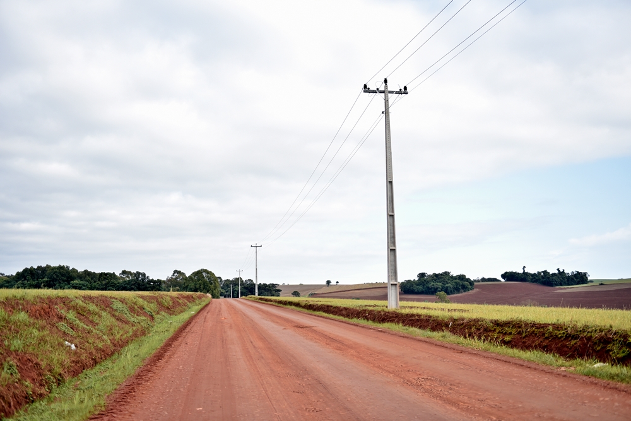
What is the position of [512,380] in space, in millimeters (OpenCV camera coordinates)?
(3815, 3294, 8078)

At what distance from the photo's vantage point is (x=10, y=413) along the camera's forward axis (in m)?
6.88

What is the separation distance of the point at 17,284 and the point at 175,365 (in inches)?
1278

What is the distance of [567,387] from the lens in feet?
24.2

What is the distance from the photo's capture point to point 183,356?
472 inches

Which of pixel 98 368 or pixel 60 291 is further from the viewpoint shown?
pixel 60 291

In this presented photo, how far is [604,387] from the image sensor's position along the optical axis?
730 centimetres

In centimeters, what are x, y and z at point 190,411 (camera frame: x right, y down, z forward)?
(-193, 311, 644)

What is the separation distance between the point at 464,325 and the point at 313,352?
22.1ft

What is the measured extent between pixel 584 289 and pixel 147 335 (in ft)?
202

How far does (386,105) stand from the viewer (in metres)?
28.7

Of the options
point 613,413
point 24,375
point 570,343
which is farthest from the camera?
point 570,343

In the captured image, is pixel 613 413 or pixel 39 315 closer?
pixel 613 413

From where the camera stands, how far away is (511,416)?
19.1ft

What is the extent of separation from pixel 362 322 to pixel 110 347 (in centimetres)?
1371

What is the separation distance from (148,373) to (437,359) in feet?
23.0

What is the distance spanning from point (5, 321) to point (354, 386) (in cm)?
843

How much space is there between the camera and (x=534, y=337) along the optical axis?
11930 mm

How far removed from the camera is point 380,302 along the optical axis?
36.3 metres

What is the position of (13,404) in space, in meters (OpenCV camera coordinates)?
(-5.15, 3.32, 7.11)

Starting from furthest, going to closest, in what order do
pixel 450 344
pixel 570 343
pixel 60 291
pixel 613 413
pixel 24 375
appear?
pixel 60 291 → pixel 450 344 → pixel 570 343 → pixel 24 375 → pixel 613 413

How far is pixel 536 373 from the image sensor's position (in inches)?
339

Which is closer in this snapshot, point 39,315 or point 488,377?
point 488,377
